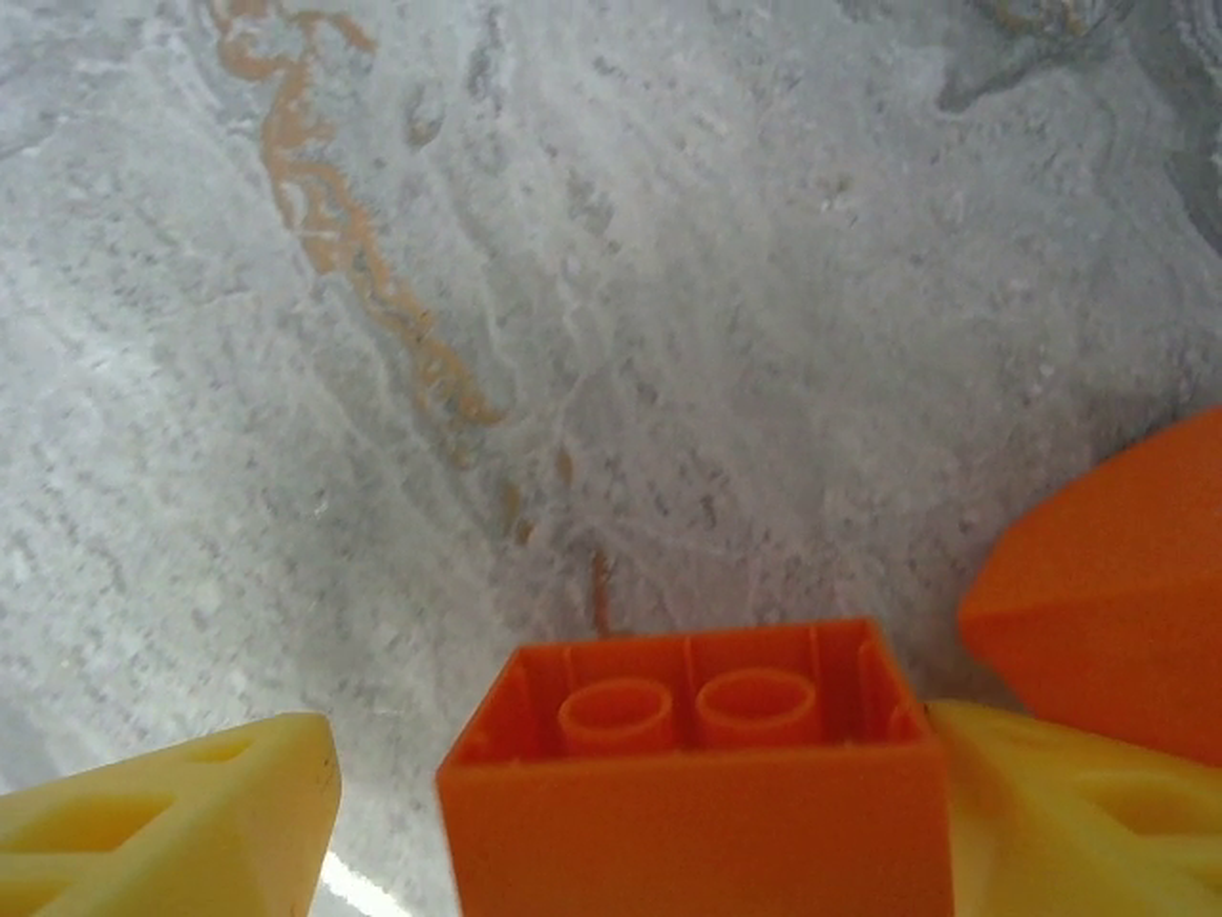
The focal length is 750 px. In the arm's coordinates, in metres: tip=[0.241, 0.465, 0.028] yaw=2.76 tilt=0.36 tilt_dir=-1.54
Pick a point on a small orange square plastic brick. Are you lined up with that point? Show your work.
Small orange square plastic brick: pixel (753, 772)
Spot straight below the gripper: (622, 741)
Gap right in the picture: about 0.016 m
Gap up in the picture: about 0.009 m, ignoring height (the point only appears below the landing spot because of the viewpoint)
Picture right, in the arm's axes = (cos(yaw), sin(yaw)) = (cos(2.76), sin(2.76)) = (-0.928, 0.372)
Picture up, in the arm's axes = (-sin(yaw), cos(yaw)) = (-0.372, -0.928)
Move = gap right * picture right + gap up * picture up = 0.016 * (-0.928, 0.372) + 0.009 * (-0.372, -0.928) = (-0.018, -0.002) m
Goal = tip + move = (0.241, 0.465) + (-0.018, -0.002) = (0.223, 0.463) m
Distance to move = sqrt((-0.018)^2 + (-0.002)^2) = 0.018 m
Lined up (within 0.02 m)? 0.018 < 0.02, so yes
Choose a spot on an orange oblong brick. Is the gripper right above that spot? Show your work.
Orange oblong brick: pixel (1093, 610)
Spot straight below the gripper: (622, 741)
Gap right in the picture: about 0.048 m
Gap up in the picture: about 0.023 m
Picture right, in the arm's axes = (cos(yaw), sin(yaw)) = (cos(2.76), sin(2.76)) = (-0.928, 0.372)
Picture up, in the arm's axes = (-sin(yaw), cos(yaw)) = (-0.372, -0.928)
Move = gap right * picture right + gap up * picture up = 0.048 * (-0.928, 0.372) + 0.023 * (-0.372, -0.928) = (-0.053, -0.003) m
Goal = tip + move = (0.241, 0.465) + (-0.053, -0.003) = (0.188, 0.462) m
Distance to move = sqrt((-0.053)^2 + (-0.003)^2) = 0.053 m
Lined up (within 0.02 m)? 0.053 >= 0.02, so no
